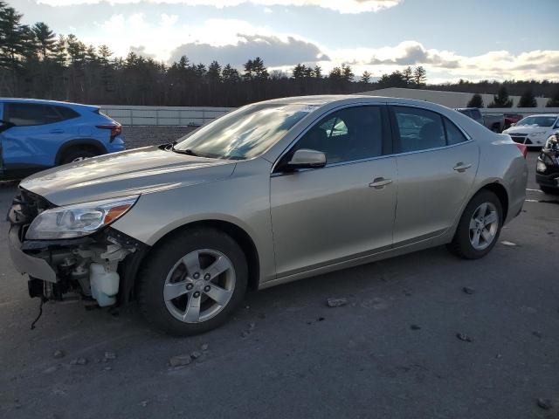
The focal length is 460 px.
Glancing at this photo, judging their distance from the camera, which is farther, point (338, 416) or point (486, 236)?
point (486, 236)

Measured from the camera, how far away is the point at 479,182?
4.64 metres

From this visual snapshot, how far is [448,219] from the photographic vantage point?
4.50 m

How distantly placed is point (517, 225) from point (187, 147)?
4.80 m

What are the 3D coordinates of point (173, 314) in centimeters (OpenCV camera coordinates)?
(-72, 72, 314)

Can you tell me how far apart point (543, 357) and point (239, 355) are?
2.00 m

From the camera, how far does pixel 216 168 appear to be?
130 inches

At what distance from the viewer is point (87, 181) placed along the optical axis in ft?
10.5

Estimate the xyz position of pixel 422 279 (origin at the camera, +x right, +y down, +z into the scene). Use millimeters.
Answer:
(1359, 669, 4387)

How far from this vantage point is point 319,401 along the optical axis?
2.56 metres

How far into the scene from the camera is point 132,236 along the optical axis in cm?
288

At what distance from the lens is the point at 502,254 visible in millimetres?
5195

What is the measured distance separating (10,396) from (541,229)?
6331 mm

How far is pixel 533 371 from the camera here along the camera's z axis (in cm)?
287

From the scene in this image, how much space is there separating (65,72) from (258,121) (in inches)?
3270

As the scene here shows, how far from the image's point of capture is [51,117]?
344 inches

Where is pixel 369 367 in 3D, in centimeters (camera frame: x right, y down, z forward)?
(56, 99, 289)

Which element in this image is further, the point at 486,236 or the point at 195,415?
the point at 486,236

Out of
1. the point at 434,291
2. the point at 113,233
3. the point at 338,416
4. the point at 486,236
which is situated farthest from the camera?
the point at 486,236

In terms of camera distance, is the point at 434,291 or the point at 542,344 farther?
the point at 434,291

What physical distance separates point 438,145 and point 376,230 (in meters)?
1.16

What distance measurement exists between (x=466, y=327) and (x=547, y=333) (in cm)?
57

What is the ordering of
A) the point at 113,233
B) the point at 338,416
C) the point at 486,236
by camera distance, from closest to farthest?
the point at 338,416
the point at 113,233
the point at 486,236
